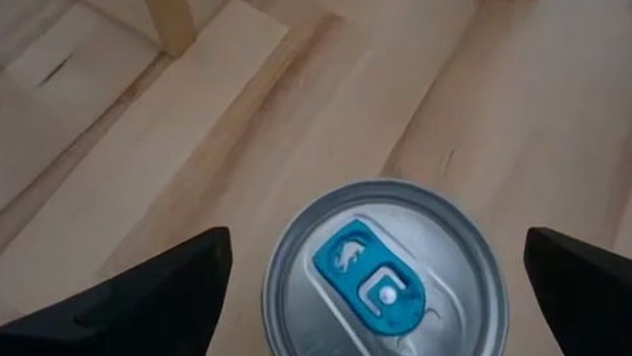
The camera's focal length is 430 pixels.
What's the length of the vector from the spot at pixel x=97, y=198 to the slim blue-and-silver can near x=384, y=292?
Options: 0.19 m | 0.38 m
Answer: 0.19 m
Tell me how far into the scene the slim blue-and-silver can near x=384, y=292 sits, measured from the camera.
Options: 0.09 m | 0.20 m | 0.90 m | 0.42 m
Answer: 0.09 m
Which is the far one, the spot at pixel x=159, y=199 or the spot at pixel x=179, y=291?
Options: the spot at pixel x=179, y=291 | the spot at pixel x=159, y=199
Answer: the spot at pixel x=159, y=199
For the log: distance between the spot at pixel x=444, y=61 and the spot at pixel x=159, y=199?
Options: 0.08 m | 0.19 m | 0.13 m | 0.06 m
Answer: 0.19 m
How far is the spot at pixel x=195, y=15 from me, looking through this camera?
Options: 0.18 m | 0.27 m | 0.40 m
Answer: 0.27 m
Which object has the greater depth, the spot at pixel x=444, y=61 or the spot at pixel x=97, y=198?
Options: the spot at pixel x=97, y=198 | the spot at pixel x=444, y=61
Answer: the spot at pixel x=444, y=61
